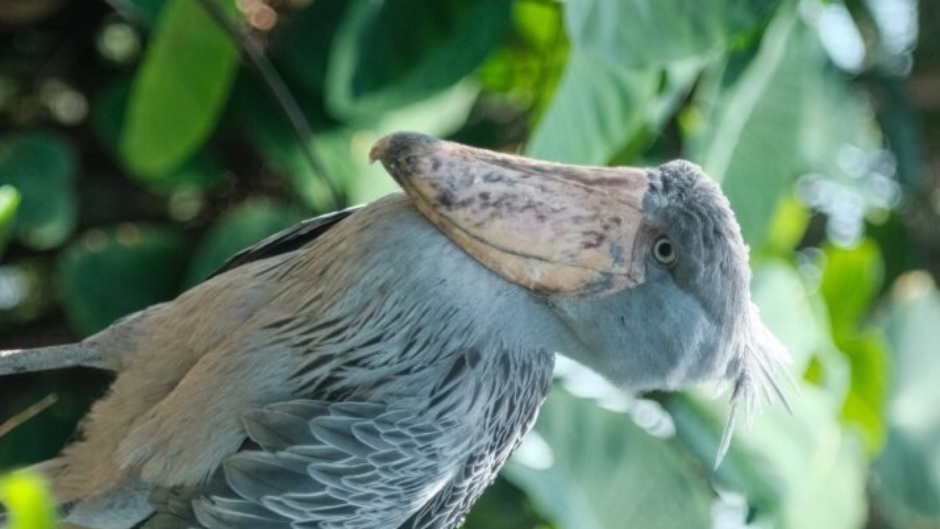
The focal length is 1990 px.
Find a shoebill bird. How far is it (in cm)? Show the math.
Location: (377, 377)
Endpoints: (66, 519), (733, 221)
Size in the image = √((733 − 66)² + (519 − 221)²) = 731 px
True size ≈ 52.6 cm
Depth = focal length × true size ÷ size in the image = 1990 × 52.6 ÷ 731 = 143.2 cm
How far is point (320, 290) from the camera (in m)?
1.430
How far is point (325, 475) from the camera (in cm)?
143.6
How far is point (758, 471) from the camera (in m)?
2.023
